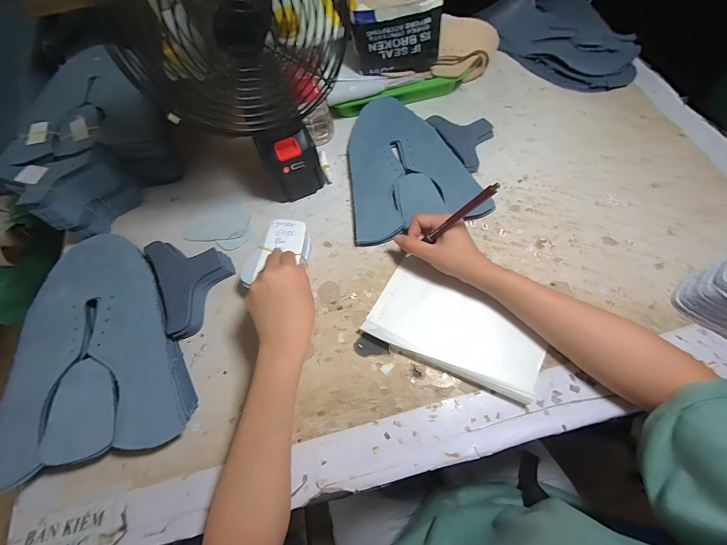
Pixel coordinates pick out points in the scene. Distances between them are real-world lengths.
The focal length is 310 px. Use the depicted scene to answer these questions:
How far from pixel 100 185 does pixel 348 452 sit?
50.1 cm

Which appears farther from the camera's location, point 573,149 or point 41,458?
point 573,149

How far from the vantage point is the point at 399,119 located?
52.4 centimetres

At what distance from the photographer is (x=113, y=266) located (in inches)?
16.72

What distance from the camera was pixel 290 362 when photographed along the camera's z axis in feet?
1.02

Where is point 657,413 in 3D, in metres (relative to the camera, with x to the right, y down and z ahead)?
(0.274, 0.132, 0.292)

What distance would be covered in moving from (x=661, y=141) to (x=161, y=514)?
2.700 ft

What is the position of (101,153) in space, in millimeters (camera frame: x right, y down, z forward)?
(-362, -164, 434)

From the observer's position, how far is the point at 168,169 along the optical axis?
0.51 meters

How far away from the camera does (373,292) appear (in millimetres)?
416

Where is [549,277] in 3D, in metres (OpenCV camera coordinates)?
(0.239, 0.006, 0.403)

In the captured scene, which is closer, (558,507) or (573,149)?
(558,507)

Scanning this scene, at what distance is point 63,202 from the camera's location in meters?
0.42

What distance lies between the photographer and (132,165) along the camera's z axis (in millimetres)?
473

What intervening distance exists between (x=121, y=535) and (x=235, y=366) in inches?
7.61

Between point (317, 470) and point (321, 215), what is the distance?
0.33m

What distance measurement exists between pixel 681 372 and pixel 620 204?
24.5 centimetres

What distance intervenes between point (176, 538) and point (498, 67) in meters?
0.83

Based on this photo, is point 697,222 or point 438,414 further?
point 697,222

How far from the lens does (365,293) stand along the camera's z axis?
1.366 feet

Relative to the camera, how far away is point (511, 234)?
43.7cm

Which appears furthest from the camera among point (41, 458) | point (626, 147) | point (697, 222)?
point (626, 147)

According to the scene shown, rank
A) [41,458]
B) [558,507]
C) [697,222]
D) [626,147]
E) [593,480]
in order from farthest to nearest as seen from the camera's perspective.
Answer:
[593,480], [626,147], [697,222], [41,458], [558,507]
